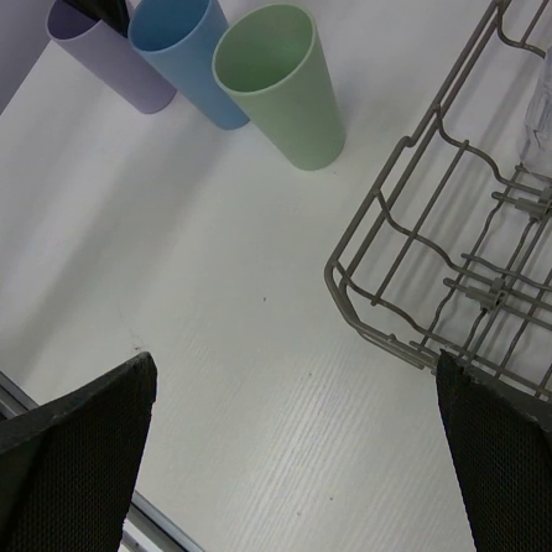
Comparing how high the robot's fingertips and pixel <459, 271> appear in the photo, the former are lower.
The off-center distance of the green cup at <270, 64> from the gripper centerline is 21 millimetres left.
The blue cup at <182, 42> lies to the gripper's left.
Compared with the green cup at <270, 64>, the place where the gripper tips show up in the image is lower.
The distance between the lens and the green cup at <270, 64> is 419 millimetres.
